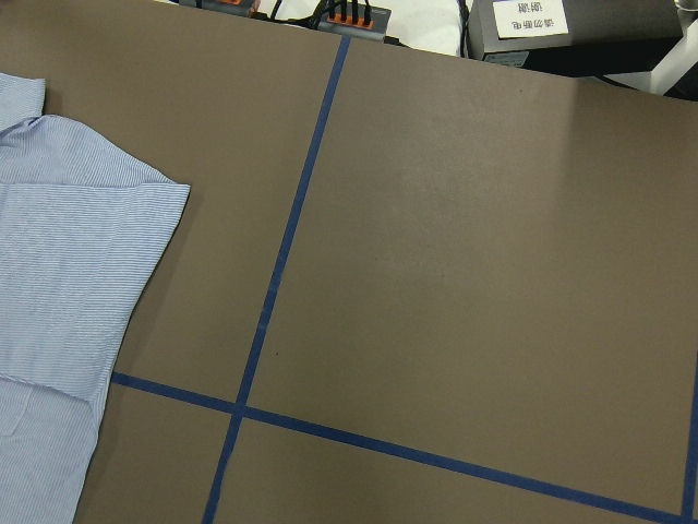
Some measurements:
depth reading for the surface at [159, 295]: 490 millimeters
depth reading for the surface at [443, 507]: 437 millimeters
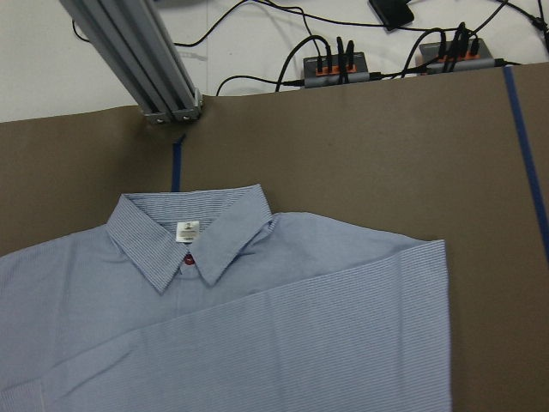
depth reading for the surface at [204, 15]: 678 millimeters
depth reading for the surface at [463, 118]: 459 millimeters
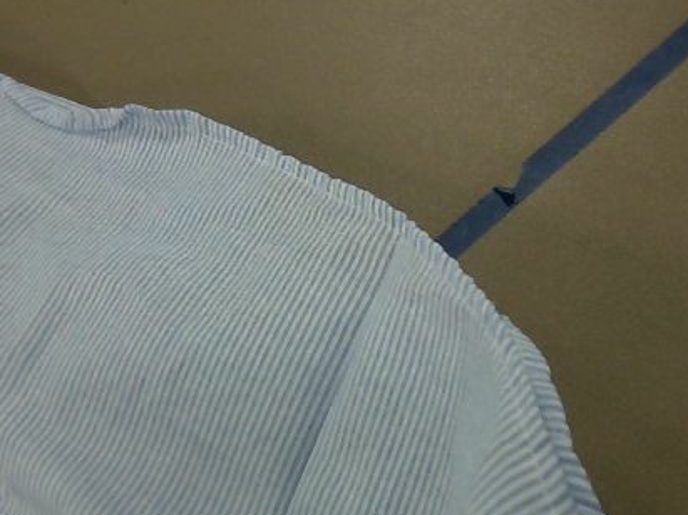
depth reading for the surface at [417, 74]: 271 millimeters
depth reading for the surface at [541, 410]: 163 millimeters
